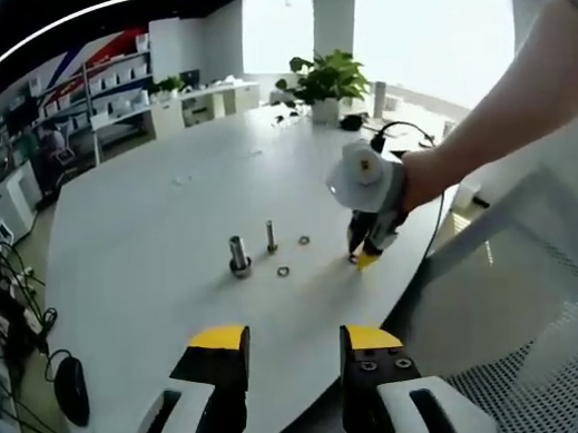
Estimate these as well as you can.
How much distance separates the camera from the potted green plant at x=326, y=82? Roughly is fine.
89 cm
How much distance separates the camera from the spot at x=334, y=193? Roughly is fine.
26 cm
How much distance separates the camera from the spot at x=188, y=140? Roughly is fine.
92 cm
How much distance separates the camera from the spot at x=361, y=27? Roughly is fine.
191 cm
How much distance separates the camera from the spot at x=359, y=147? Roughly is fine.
22 cm
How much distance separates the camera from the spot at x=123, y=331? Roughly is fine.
26 cm
